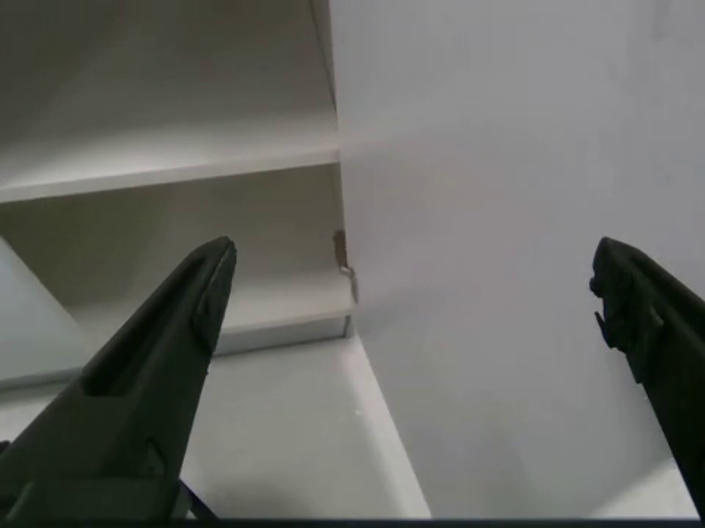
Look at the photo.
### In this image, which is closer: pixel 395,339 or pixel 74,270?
pixel 395,339

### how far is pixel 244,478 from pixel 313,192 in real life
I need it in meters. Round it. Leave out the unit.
0.45

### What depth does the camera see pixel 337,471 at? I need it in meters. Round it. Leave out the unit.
0.66

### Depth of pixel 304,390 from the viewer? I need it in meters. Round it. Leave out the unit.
0.74

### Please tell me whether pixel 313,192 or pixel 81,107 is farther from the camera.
pixel 313,192

